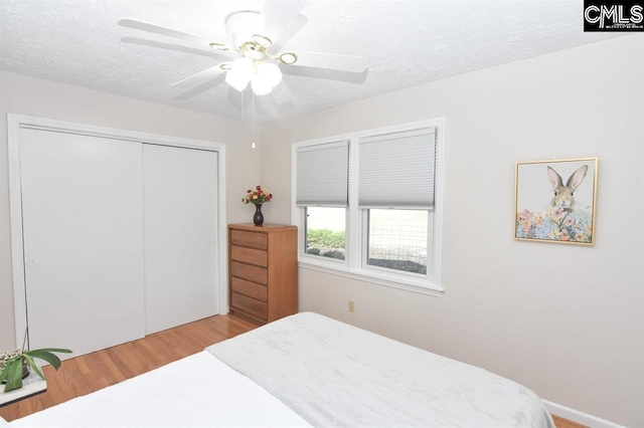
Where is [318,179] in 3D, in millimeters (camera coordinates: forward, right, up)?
(3387, -39, 381)

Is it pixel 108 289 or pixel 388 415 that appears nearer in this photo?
pixel 388 415

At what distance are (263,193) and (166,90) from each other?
4.72ft

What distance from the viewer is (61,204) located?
105 inches

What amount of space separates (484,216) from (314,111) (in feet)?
6.64

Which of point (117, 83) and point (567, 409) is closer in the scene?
point (567, 409)

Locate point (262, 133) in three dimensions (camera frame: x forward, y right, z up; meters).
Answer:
(4.01, -0.78, 1.05)

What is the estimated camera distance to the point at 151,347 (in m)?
3.00

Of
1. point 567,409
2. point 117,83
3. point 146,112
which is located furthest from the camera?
point 146,112

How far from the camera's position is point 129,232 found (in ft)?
10.0

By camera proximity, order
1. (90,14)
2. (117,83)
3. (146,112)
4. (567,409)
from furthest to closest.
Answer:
(146,112), (117,83), (567,409), (90,14)

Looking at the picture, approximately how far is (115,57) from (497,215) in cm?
290

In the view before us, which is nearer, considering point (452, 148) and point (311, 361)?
point (311, 361)

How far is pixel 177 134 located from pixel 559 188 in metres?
3.44

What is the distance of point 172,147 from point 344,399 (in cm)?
307

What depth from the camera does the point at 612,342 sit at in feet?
6.07

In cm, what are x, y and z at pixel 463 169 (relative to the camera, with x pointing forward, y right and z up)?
(238, 109, 35)

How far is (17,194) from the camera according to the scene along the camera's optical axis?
2.45 metres

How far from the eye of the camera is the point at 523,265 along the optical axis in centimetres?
213

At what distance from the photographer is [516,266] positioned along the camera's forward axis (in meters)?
2.16

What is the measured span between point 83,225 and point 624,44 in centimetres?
416

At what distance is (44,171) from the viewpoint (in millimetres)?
2584

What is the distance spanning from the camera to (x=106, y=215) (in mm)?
2912
